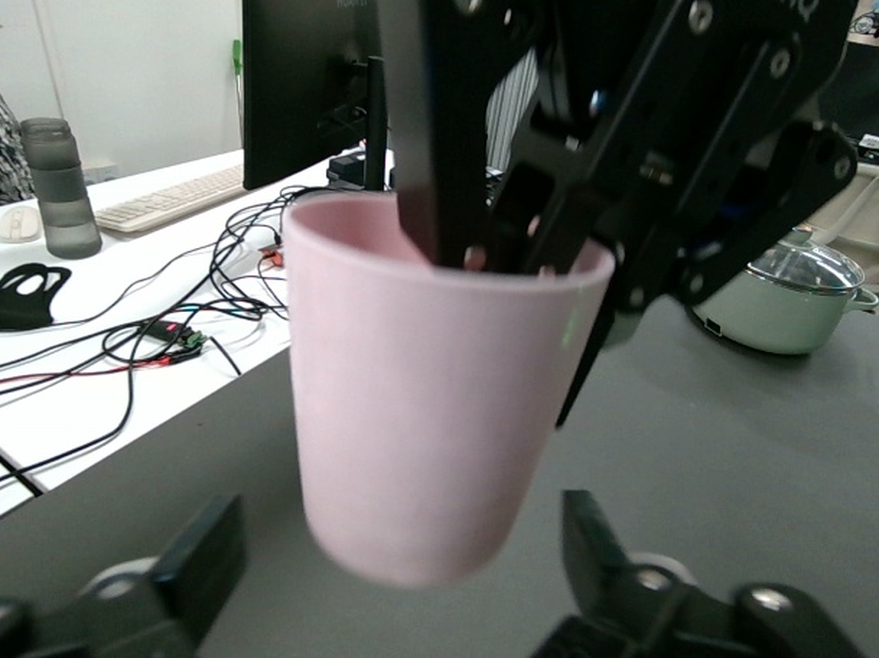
Relative to my fingertips, how far to the side is the pink cup? Give it in centimetres. Answer in JSON. Use signs: + is right.

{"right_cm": 0.9}

Hand frame: the pink cup's up/down offset from the tool axis? Give it in centimetres. Answer in JSON. Use signs: + is down.

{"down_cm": -5.3}

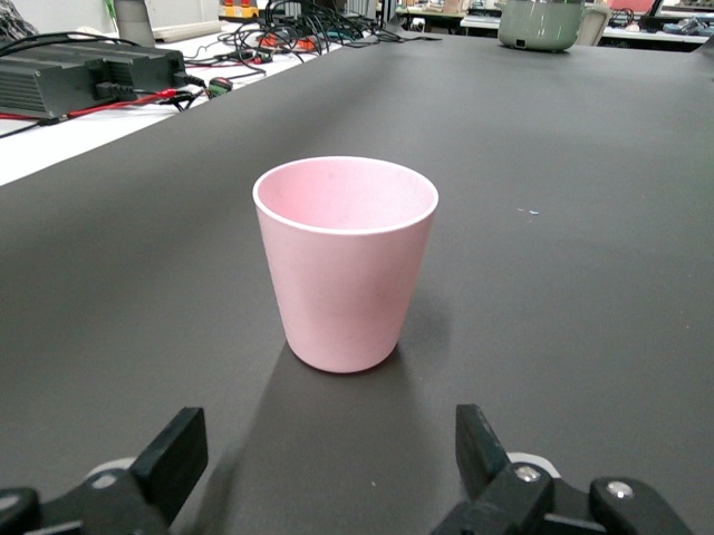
Relative to my fingertips, how far to the side is the pink cup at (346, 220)? Give it in centimetres. Answer in JSON. Use signs: + is right.

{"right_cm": 0.3}

Hand frame: the pink cup's up/down offset from the tool axis? Give it in centimetres. Answer in JSON. Count down as positive.

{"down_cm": -8.3}

